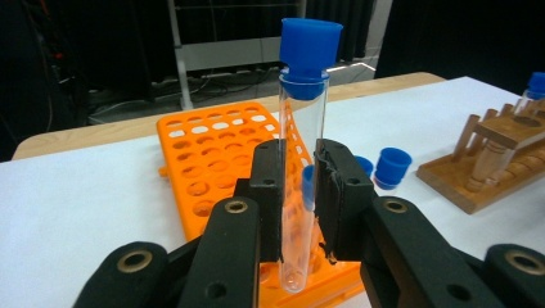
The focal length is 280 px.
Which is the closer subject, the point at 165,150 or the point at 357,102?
the point at 165,150

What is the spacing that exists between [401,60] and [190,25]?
1.270m

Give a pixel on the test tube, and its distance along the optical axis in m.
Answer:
(302, 167), 0.079 m

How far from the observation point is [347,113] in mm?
437

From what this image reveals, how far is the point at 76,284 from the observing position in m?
0.204

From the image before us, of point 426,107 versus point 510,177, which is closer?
point 510,177

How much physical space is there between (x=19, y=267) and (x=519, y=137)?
0.411m

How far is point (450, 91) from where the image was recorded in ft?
1.710

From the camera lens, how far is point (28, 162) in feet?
1.038

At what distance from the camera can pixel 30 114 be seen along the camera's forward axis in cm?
113.3

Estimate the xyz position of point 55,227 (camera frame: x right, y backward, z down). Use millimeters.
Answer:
(-192, -245, 65)

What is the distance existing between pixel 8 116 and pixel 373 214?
1486 mm

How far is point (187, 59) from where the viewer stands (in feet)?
5.290

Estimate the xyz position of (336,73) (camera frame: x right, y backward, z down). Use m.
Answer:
(0.533, -2.344, -0.680)

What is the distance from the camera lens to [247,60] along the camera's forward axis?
176.3 centimetres

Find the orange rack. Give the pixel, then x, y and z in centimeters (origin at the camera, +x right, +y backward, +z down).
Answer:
(219, 159), at (-4.8, -25.3, 0.5)

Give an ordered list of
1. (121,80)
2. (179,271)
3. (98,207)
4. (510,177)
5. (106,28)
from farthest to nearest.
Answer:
(121,80) → (106,28) → (510,177) → (98,207) → (179,271)

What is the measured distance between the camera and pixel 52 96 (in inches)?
45.86

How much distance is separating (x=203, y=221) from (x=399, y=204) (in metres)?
0.150
